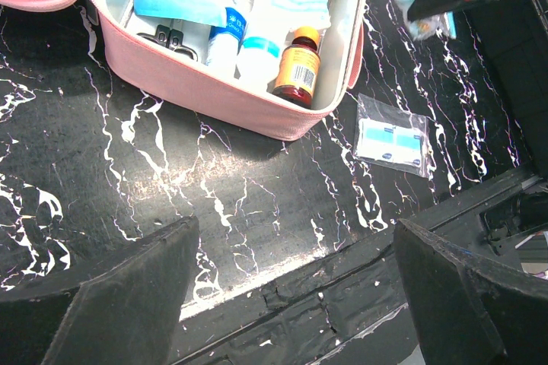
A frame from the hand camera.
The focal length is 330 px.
[request] Leave the rightmost of the two items and take the other. Which one gets taken, the kit or the lid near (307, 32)?
[reply] the kit
[request] With y pointing up, when moving the mouse from the lid to the kit, is the vertical offset negative or positive?
[reply] negative
[request] If someone said the kit is to the right of the brown bottle near (300, 57) in this photo, would they be right?
[reply] no
